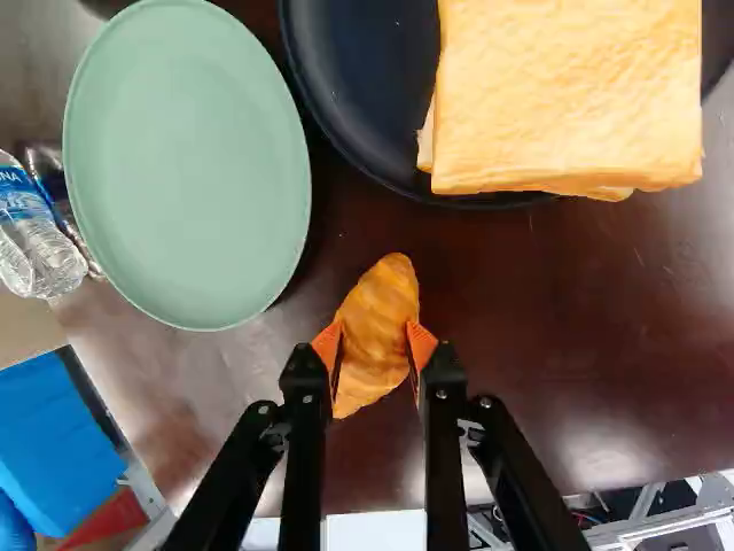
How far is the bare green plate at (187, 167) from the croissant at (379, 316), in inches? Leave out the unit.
8.0
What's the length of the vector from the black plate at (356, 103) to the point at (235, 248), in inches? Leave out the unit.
5.9
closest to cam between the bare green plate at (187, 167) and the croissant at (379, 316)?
croissant
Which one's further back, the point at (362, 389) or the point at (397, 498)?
point at (397, 498)
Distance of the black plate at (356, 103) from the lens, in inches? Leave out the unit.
7.0
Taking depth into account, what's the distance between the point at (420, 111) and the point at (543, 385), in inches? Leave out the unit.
8.1
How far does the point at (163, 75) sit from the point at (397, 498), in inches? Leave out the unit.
16.5
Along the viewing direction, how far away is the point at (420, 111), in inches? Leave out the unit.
6.8
